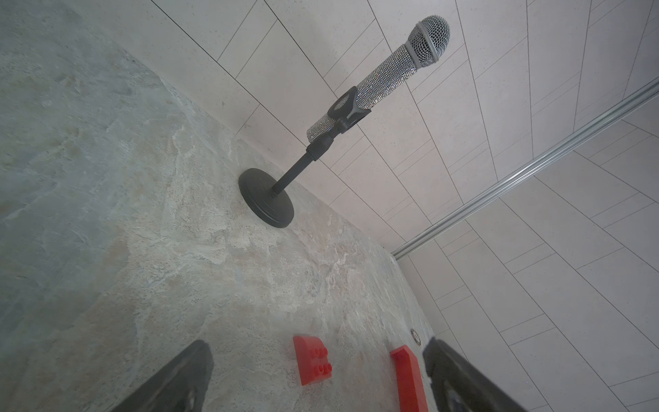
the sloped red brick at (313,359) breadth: 3.3 cm.
